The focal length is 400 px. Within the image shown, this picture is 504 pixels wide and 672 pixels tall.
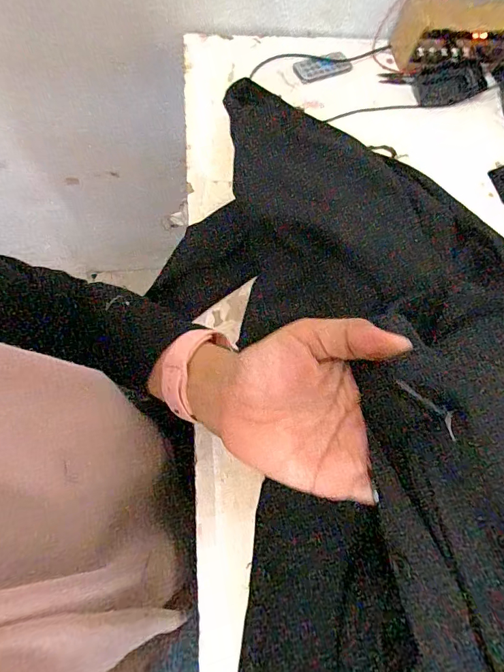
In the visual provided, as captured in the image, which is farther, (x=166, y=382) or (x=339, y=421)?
(x=166, y=382)

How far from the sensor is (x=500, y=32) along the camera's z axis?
479 mm

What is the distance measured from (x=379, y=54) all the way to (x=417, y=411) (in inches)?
19.52

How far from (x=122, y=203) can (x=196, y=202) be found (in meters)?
0.084

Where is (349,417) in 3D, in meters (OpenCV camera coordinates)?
(0.052, 0.041, 0.215)

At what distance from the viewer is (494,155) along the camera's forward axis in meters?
0.481

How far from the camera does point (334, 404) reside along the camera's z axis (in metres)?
0.221

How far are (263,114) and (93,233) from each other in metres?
0.244

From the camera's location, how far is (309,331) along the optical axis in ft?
0.703

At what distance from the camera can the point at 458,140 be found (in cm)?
48.4

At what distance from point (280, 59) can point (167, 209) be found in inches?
10.93

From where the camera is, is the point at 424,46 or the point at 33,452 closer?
the point at 33,452

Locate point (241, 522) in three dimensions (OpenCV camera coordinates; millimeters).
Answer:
(-8, 154, 367)

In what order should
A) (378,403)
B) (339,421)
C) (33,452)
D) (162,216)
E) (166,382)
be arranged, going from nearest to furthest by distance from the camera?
(33,452) < (339,421) < (166,382) < (378,403) < (162,216)

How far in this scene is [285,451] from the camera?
22.2cm

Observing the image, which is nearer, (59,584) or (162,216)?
(59,584)

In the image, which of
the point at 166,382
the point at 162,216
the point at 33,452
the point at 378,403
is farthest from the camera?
the point at 162,216

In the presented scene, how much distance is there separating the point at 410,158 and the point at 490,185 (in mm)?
109

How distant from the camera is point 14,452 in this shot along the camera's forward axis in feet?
0.606

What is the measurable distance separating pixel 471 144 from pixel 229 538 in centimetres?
53.8

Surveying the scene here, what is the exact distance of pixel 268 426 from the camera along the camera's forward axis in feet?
0.736

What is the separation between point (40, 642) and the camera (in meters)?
0.186

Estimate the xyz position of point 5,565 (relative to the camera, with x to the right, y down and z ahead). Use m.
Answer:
(-0.097, 0.088, 0.177)
